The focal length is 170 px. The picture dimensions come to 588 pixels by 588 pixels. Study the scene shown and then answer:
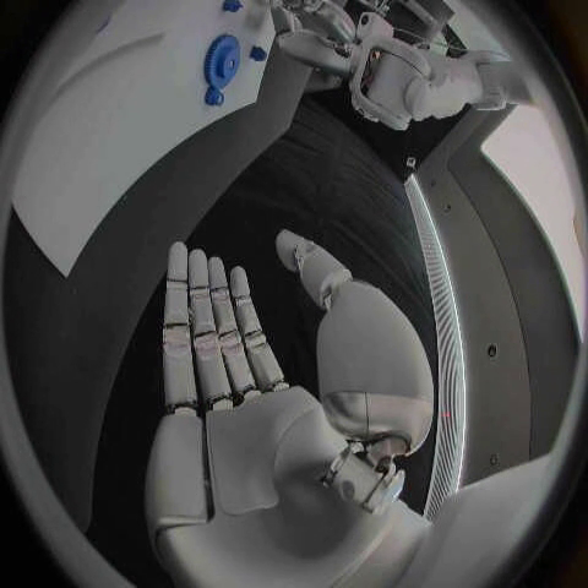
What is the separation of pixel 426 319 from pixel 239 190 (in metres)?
1.636

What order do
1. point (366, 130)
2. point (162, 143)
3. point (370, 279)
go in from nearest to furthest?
1. point (162, 143)
2. point (370, 279)
3. point (366, 130)

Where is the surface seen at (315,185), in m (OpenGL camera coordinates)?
(0.172, 0.589, -1.032)

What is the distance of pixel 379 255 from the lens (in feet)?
3.566

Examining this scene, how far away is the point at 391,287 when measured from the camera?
1.037 metres

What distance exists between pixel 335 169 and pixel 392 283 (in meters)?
0.876

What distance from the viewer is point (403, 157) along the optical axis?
1.991 m

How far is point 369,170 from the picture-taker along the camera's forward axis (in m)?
1.557

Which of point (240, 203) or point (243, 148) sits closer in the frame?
point (243, 148)

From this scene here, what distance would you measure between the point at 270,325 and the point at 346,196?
0.998 meters

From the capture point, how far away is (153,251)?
204mm

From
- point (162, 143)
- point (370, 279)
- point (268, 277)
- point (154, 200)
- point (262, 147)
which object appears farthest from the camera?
point (370, 279)

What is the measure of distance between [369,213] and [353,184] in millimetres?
263

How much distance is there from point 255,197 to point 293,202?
0.222 meters

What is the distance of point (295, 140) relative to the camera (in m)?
1.143

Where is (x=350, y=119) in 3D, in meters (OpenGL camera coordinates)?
(0.890, 2.045, -1.817)

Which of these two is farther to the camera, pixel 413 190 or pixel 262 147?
pixel 413 190

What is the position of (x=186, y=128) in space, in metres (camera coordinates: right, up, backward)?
(-0.132, 0.168, -0.144)

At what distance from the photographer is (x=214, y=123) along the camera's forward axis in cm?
19.1

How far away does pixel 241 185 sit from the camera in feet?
2.597

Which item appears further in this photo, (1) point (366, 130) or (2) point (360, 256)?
(1) point (366, 130)

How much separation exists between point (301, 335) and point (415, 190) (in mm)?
2741

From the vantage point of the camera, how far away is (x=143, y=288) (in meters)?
0.210
